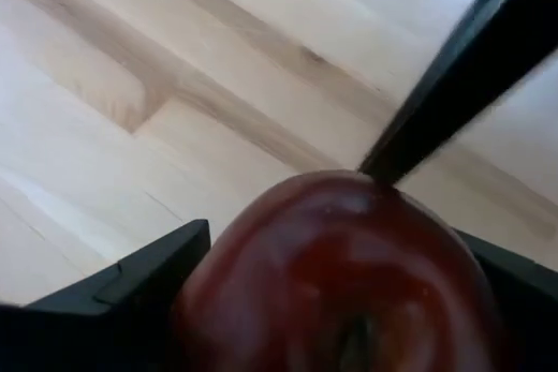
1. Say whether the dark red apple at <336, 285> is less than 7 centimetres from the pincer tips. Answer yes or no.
yes
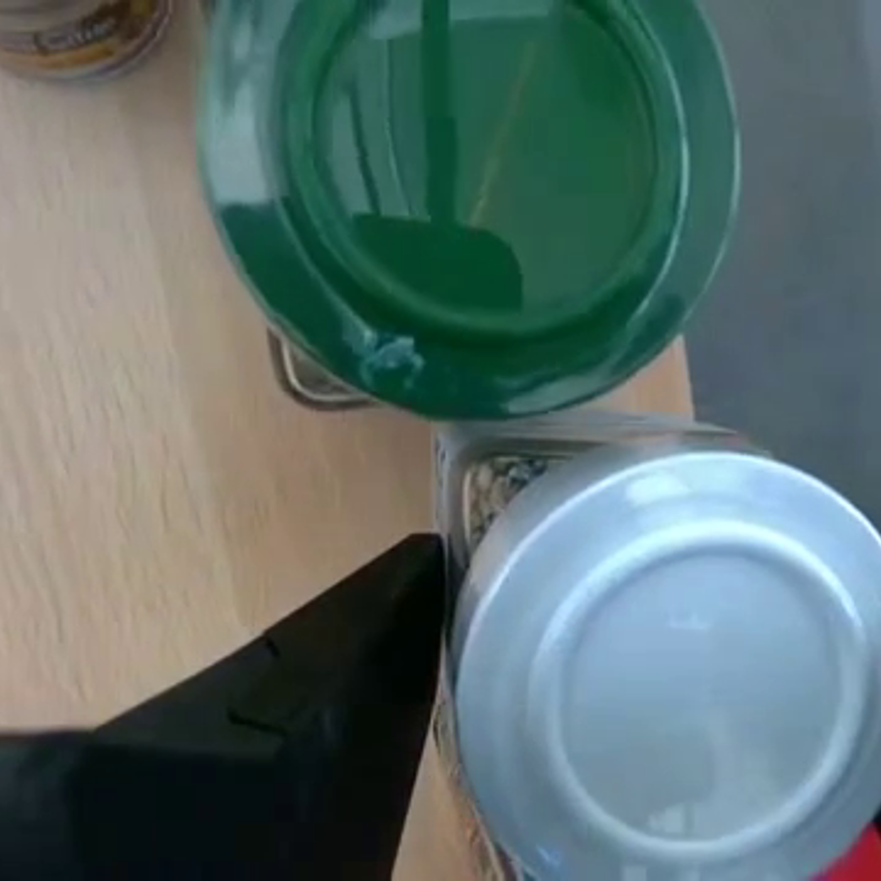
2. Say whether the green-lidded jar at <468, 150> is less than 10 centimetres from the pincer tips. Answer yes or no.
yes
